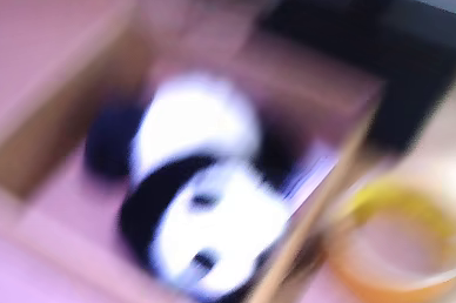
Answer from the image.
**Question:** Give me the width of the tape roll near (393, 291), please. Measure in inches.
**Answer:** Around 3.4 in

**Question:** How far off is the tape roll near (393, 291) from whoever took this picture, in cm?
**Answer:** Around 33.0 cm

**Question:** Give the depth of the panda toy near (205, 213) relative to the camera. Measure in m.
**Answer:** Around 0.311 m

